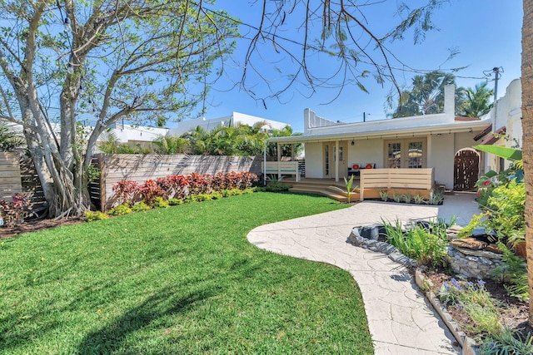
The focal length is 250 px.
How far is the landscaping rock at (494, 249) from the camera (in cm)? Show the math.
Endpoints: (485, 247), (502, 252)
Physical size ~ 23.2 cm
Size in pixels = sqrt((502 - 485)**2 + (252 - 247)**2) = 18 px
Depth = focal length * physical size / size in pixels = 250 * 23.2 / 18 = 322.2 cm
